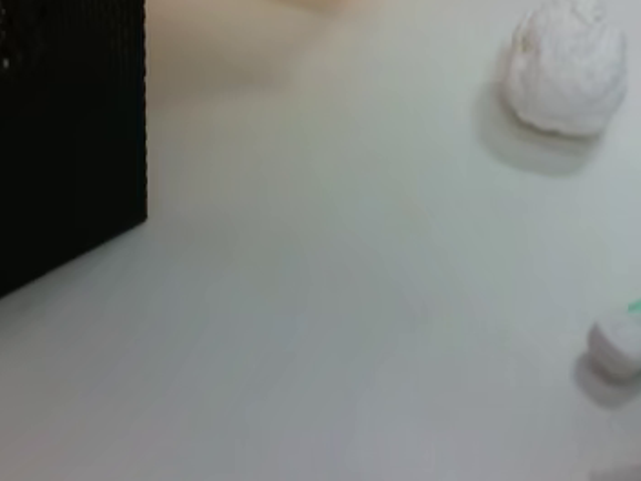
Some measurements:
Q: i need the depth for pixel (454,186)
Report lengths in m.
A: Somewhere near 0.350 m.
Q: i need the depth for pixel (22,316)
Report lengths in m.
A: Somewhere near 0.300 m.
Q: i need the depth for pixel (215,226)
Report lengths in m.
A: Somewhere near 0.328 m.
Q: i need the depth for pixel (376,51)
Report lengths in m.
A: Somewhere near 0.390 m.
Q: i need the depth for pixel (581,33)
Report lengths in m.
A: Somewhere near 0.352 m.
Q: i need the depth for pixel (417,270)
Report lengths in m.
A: Somewhere near 0.326 m.
